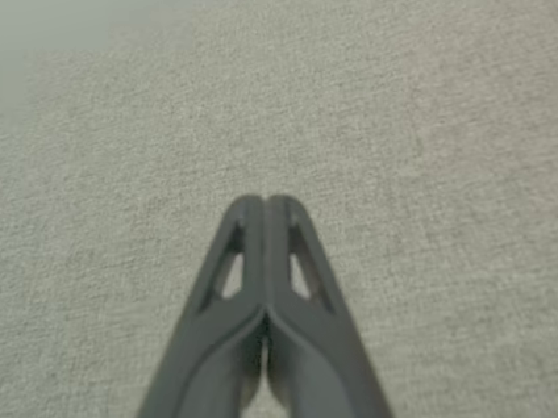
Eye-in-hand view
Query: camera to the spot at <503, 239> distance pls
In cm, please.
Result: Around 18.7 cm.
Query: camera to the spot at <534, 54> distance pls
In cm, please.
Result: Around 23.9 cm.
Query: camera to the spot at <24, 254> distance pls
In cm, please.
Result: Around 26.0 cm.
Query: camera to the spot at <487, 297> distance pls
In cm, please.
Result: Around 17.7 cm.
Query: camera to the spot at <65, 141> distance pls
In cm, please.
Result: Around 31.5 cm.
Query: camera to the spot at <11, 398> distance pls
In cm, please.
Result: Around 21.0 cm.
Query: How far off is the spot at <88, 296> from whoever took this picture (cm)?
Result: Around 22.9 cm.
